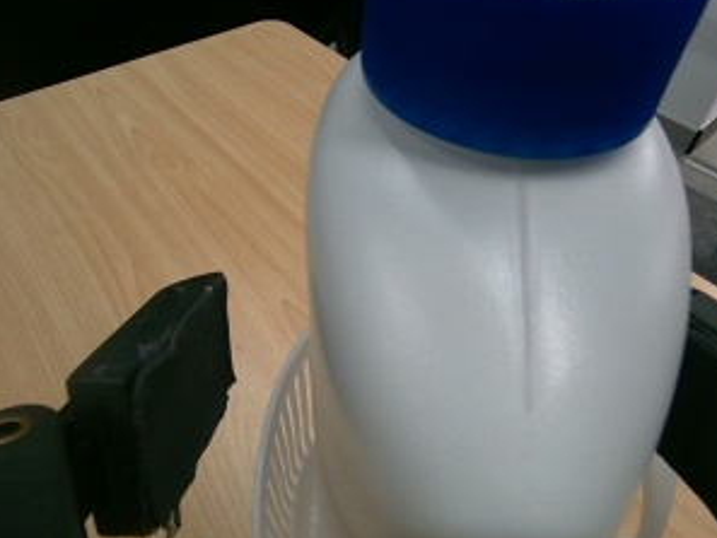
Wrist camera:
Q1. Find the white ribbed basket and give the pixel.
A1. 281,466

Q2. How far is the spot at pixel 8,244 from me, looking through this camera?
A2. 334 millimetres.

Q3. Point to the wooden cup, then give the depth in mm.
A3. I'd need a view that shows the wooden cup, and this one doesn't.

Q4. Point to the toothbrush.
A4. This image doesn't seem to have a toothbrush in it.

